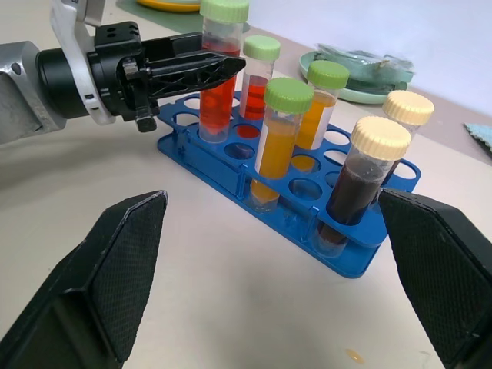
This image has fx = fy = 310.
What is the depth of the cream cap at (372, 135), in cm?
17.9
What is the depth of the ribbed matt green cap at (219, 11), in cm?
23.1
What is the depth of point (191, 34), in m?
0.246
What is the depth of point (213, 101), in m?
0.264
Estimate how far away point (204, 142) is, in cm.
28.7
